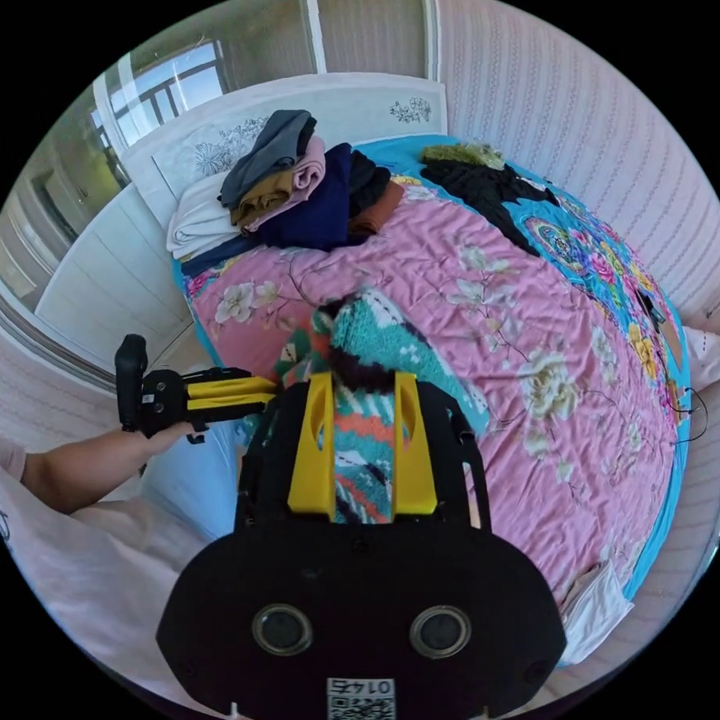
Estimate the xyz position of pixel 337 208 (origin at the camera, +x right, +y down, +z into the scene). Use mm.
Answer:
(-51, -341, 432)

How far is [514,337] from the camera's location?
40.1 cm

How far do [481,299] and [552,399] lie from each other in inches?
10.33

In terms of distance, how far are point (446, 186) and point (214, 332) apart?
3.020 feet

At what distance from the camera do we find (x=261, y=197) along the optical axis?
37.2 cm

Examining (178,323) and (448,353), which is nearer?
(448,353)

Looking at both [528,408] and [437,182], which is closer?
[528,408]

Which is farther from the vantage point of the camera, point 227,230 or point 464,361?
point 227,230

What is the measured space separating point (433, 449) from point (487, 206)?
89.1cm

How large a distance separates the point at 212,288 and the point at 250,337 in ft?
0.786

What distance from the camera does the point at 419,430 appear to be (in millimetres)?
80

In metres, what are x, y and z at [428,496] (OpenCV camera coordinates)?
(0.021, 0.042, 0.058)

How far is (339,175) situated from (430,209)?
1.047ft

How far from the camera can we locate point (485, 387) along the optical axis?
1.199ft

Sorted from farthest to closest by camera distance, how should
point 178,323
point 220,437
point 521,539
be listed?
point 178,323
point 220,437
point 521,539

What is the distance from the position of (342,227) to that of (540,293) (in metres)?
0.513

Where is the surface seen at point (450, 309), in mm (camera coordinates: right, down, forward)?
(189, -107, 434)

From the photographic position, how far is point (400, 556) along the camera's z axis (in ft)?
0.128

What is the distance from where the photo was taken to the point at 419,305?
438 mm

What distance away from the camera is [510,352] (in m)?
0.389

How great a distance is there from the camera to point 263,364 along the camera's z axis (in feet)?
1.342

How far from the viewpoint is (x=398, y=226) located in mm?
537

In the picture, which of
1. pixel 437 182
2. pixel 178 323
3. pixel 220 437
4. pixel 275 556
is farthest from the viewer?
pixel 178 323
